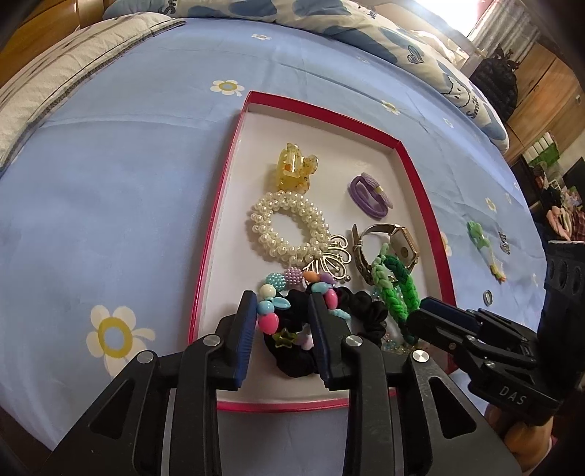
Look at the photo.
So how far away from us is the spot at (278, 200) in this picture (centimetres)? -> about 17.5cm
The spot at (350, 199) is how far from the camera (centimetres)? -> about 21.3cm
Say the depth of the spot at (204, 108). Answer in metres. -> about 0.216m
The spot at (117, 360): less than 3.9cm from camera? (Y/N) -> N
